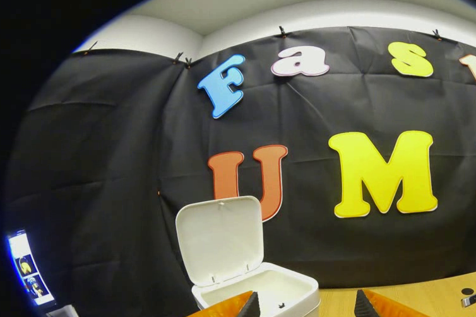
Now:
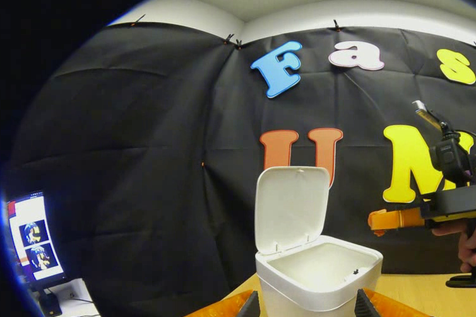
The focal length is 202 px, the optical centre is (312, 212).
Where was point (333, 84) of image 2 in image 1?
[276, 97]
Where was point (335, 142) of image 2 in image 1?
[280, 160]
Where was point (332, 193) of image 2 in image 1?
[281, 215]
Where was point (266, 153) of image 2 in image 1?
[215, 177]
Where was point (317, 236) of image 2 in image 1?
[258, 264]
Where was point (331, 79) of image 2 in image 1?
[274, 91]
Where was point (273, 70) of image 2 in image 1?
[217, 89]
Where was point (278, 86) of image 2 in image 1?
[222, 105]
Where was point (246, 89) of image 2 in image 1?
[194, 111]
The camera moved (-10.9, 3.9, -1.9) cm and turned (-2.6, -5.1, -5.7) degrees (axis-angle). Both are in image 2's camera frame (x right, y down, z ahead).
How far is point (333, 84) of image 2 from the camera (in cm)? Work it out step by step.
Same point in image 1: (276, 97)
Lens distortion: too large to triangulate
Depth ≈ 62.0 cm
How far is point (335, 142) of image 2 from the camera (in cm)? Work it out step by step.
Same point in image 1: (280, 160)
Lens distortion: too large to triangulate
Depth ≈ 66.5 cm
